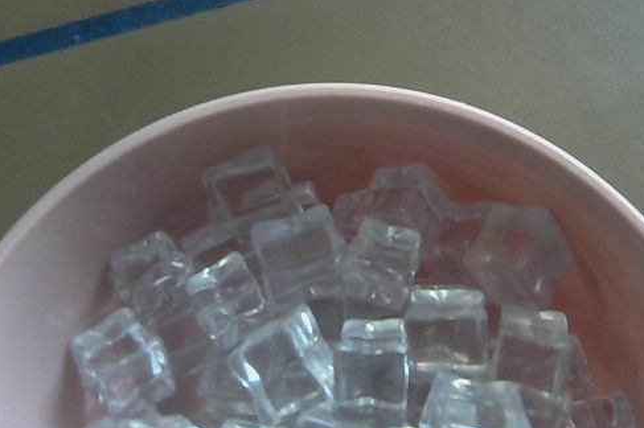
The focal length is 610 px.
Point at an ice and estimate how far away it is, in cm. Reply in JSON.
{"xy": [519, 256], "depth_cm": 18.2}
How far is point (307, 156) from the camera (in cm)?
18.7
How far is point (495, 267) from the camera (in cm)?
18.3
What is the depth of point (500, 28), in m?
0.251
